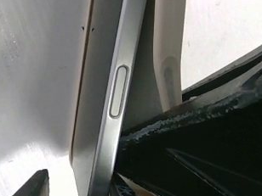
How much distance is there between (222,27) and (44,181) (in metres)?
0.15

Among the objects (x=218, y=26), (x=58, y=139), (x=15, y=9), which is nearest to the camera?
(x=15, y=9)

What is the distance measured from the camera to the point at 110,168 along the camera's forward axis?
0.384 ft

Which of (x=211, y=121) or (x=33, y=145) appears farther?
(x=33, y=145)

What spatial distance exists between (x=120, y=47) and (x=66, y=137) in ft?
0.27

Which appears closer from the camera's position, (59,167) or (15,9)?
(15,9)

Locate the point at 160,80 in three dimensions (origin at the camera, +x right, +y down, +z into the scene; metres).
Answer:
(0.009, -0.005, 0.117)

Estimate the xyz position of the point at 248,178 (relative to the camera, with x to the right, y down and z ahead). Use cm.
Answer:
(3.3, 2.3, 9.7)

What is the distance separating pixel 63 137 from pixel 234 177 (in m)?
0.10

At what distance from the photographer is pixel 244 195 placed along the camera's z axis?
0.10m

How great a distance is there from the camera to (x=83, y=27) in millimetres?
172

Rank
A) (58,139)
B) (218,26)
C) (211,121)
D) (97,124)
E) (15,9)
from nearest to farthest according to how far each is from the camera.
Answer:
1. (211,121)
2. (97,124)
3. (15,9)
4. (58,139)
5. (218,26)

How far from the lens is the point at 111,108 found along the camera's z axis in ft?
0.37

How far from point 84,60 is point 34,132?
45 mm

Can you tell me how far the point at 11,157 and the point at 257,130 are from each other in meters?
0.12

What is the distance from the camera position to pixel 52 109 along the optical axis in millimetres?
170

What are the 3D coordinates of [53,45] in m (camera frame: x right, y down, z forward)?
(-0.038, -0.026, 0.165)

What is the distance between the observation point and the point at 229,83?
0.11 meters

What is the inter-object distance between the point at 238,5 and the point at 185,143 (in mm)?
151

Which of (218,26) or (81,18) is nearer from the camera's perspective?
(81,18)

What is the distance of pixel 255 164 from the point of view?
0.09 m

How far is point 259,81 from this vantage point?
81 mm

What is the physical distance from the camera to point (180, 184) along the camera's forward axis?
0.388 feet
